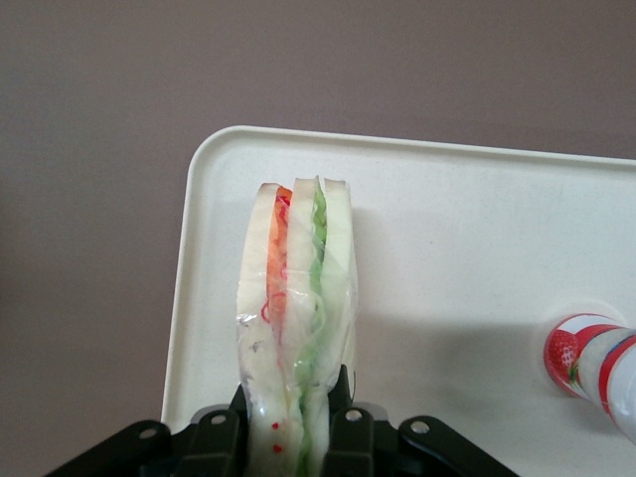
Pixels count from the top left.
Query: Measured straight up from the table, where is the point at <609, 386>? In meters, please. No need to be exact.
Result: 0.07
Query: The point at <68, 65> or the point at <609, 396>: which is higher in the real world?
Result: point at <609, 396>
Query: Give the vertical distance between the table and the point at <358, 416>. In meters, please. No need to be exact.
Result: 0.14
